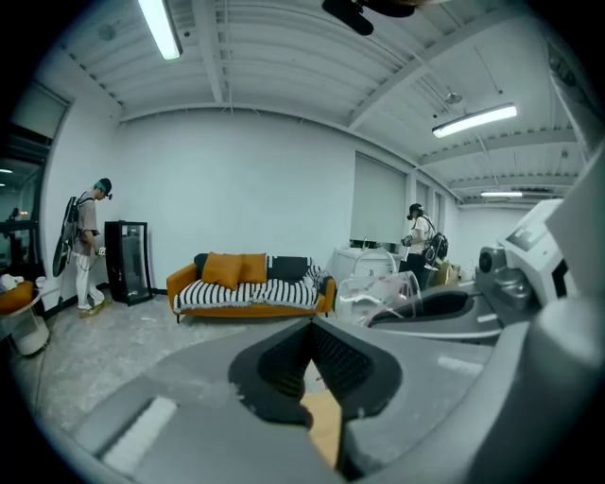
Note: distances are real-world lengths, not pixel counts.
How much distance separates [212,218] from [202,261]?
53.6 cm

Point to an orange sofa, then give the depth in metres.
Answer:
[249,281], 1.521 metres

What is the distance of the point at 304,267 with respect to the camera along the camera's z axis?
1.918 meters

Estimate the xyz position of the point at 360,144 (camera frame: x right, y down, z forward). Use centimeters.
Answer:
(92.8, -173.6, 206.3)

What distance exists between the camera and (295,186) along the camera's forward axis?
6.064ft

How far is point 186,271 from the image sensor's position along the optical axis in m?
1.263

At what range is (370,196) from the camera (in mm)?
2389

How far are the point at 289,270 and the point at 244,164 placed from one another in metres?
1.512

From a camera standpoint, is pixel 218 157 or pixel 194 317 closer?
pixel 194 317

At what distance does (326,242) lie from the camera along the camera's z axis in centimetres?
207.5

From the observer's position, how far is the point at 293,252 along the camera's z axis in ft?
6.397

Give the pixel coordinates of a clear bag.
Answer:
(378, 293)

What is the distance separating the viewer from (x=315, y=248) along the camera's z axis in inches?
80.09

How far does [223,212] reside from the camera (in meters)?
1.624

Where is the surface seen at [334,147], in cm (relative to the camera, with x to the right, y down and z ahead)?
(43.1, -150.7, 193.7)

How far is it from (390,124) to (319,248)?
226.5 cm

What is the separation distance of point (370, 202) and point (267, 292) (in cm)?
223.9

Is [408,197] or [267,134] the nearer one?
[267,134]

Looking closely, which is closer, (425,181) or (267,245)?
(267,245)
